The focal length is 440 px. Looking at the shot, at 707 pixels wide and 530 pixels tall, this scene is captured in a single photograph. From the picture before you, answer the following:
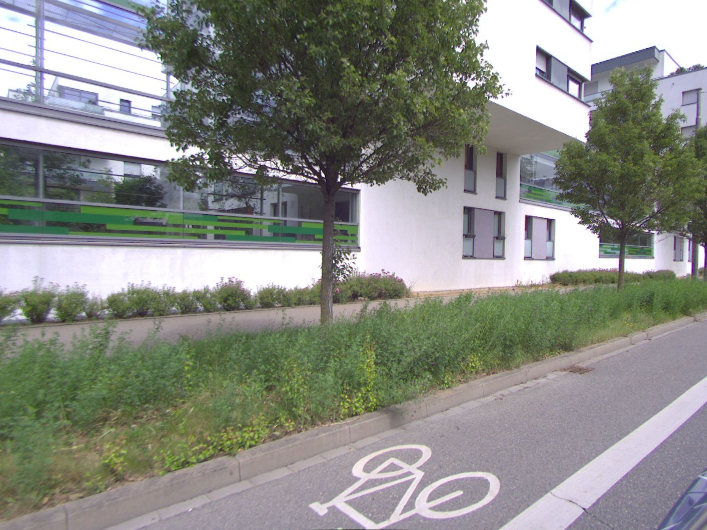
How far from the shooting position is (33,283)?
957 centimetres

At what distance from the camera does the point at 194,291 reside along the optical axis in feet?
34.0

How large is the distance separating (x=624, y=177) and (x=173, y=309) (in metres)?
12.5

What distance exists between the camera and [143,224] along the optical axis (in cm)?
1350

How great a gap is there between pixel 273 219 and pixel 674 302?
36.1ft

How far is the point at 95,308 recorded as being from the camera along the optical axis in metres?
9.15

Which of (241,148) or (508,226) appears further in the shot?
(508,226)

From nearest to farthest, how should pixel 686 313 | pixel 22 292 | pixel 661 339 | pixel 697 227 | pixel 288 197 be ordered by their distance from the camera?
pixel 661 339
pixel 22 292
pixel 686 313
pixel 288 197
pixel 697 227

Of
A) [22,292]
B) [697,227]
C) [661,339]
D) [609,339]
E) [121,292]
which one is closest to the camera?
[609,339]

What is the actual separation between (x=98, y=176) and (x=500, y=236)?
1693 cm

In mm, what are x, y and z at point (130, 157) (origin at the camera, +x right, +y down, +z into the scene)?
(-5462, -2531, 10814)

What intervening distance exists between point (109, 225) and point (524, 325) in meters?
9.47

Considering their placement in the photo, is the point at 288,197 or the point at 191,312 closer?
the point at 191,312

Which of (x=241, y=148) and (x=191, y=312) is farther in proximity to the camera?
(x=191, y=312)

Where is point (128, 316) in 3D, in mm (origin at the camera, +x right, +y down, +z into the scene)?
(-4902, 1072, 9661)

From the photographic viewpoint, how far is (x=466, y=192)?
63.9 ft

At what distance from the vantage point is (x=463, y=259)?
63.8ft

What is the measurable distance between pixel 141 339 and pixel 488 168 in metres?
17.2

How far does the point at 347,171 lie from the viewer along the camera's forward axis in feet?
19.9

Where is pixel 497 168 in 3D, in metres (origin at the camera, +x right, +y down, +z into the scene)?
(7.44, -4.77, 22.44)

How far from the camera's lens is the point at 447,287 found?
18.8 metres

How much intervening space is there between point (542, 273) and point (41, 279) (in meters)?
22.6

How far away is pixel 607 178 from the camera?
12.4 meters
